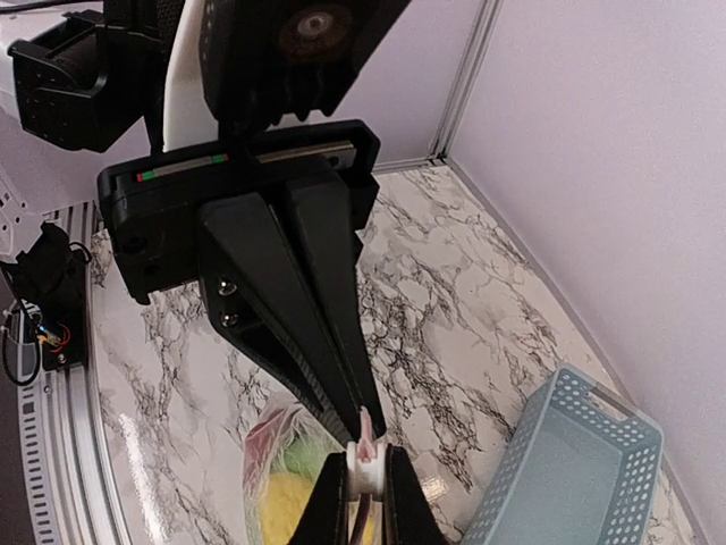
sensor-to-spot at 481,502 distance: 39 cm
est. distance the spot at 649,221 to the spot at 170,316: 69 cm
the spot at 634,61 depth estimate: 41 cm
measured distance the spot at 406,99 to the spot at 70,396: 76 cm
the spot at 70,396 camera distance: 38 cm
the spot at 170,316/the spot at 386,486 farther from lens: The spot at 170,316
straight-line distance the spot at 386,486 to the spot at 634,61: 62 cm
